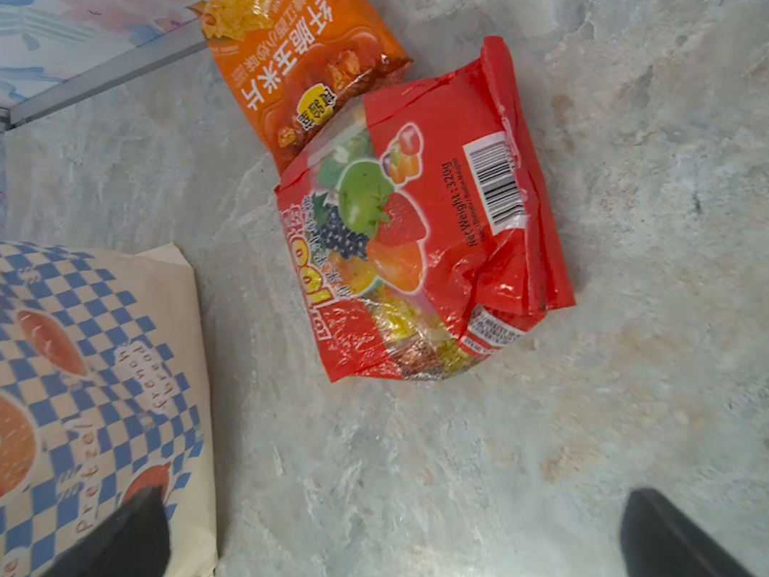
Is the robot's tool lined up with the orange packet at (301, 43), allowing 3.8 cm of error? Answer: no
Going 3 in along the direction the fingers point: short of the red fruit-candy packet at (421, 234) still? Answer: yes
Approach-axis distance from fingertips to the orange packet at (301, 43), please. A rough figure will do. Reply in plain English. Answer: For the fingertips to be even with the orange packet at (301, 43), the arm must advance 26 cm.
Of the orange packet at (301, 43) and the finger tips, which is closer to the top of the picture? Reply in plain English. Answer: The orange packet at (301, 43) is nearer the top of the picture than the finger tips.
